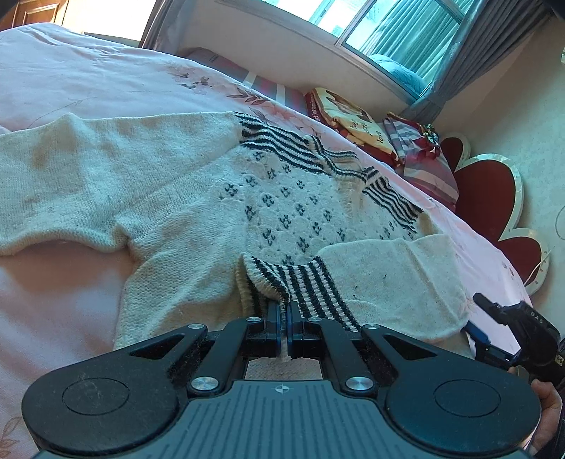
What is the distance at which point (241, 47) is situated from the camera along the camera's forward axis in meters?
1.397

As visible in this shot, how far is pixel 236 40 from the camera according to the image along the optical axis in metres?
1.357

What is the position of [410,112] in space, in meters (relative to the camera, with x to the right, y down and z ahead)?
(1.016, -1.045, 1.722)

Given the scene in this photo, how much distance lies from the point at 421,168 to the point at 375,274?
1391 mm

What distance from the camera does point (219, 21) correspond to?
4.067 feet

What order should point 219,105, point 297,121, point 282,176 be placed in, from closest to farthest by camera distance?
point 282,176, point 219,105, point 297,121

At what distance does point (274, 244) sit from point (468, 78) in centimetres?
228.1

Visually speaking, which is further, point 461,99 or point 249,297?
point 461,99

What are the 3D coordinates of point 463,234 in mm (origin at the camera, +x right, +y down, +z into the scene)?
(475, -25, 573)

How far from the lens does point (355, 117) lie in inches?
55.36

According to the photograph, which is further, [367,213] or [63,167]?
[367,213]

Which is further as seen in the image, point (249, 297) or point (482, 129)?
point (482, 129)

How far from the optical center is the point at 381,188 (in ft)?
1.328

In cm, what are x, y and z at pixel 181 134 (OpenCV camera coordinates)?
(-10.0, -10.9, 23.2)

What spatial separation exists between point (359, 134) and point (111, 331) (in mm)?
1395

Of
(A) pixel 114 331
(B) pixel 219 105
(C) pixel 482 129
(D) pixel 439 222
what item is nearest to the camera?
(A) pixel 114 331

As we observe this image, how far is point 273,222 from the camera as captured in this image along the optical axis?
0.739 feet

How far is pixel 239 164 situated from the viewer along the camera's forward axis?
0.813 feet

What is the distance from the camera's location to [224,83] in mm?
357

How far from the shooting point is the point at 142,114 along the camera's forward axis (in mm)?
230

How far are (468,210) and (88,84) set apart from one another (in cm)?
200.0

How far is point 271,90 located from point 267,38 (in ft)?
1.498

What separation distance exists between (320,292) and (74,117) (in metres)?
0.273
